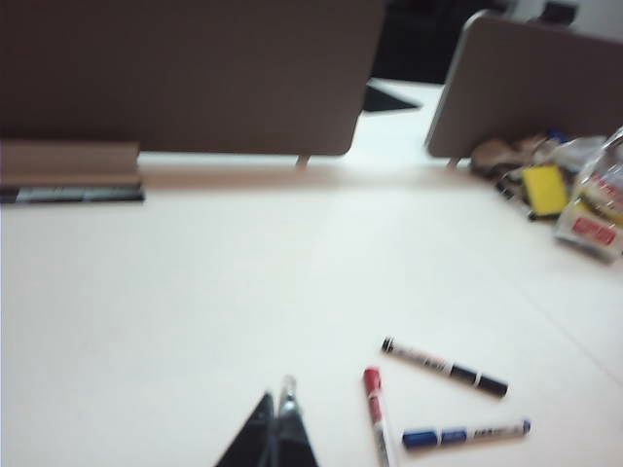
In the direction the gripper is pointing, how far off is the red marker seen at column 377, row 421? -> 22.3 cm
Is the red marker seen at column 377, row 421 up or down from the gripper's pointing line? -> down
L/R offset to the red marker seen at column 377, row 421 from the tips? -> 6.2 cm right
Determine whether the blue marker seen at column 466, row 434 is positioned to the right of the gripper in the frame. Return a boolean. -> true
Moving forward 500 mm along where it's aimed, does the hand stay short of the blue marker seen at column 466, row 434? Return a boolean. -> false
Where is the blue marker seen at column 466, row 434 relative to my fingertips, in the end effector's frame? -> 15.0 cm right, 30.1 cm down, 22.2 cm forward
